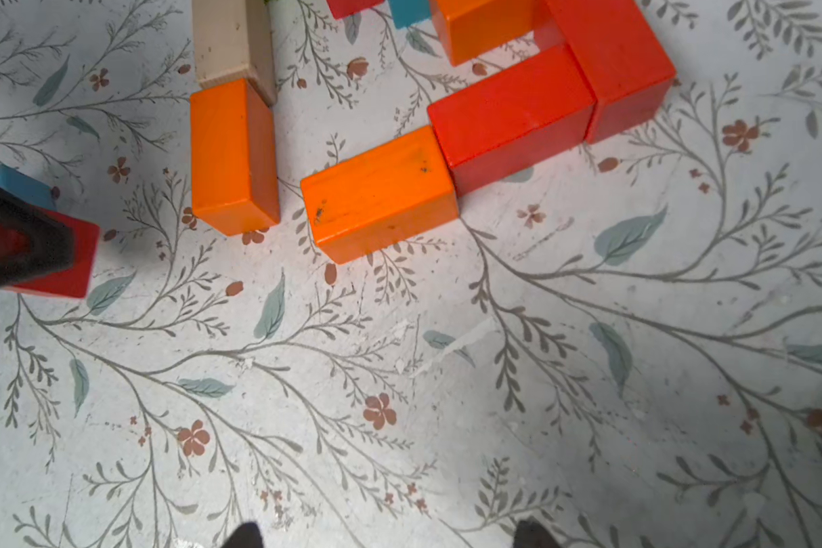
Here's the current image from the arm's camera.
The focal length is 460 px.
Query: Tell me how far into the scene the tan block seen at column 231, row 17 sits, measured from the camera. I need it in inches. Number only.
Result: 9
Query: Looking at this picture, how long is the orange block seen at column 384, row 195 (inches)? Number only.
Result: 2
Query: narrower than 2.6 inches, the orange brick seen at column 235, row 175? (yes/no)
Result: yes
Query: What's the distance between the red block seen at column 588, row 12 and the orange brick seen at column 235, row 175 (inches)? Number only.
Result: 6
